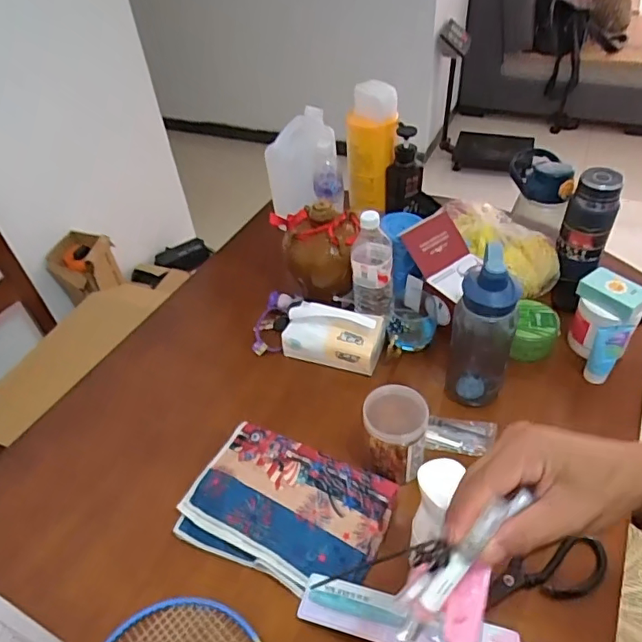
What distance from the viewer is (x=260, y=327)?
3.251 ft

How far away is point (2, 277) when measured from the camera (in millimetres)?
1347

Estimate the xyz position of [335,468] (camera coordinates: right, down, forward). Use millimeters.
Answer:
(20, 204, 729)

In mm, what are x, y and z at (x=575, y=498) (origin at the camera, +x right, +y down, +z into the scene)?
(165, 115, 340)

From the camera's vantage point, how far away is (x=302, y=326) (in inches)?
34.81

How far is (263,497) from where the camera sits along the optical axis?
28.21 inches

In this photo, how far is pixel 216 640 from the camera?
2.007 feet

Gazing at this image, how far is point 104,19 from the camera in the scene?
1568mm

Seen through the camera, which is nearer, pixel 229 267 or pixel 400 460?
pixel 400 460

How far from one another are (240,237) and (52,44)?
1024 millimetres

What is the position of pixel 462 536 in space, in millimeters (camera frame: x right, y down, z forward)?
(92, 140, 343)

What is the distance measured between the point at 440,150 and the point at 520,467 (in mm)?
2679

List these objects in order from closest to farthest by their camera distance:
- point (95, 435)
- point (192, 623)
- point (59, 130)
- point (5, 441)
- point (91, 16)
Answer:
point (192, 623), point (95, 435), point (5, 441), point (91, 16), point (59, 130)

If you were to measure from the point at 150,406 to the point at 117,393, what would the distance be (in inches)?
2.41

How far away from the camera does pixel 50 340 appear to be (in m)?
1.270

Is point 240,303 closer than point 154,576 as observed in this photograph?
No

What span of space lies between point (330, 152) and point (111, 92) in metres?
1.125

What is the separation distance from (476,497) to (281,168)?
34.17 inches

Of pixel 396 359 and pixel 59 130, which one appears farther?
pixel 59 130

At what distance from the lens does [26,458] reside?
813 millimetres

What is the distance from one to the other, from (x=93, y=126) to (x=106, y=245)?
2.217ft

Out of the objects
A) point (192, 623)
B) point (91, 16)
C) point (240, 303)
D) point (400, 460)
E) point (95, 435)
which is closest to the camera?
point (192, 623)

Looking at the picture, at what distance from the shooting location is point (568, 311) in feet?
3.148
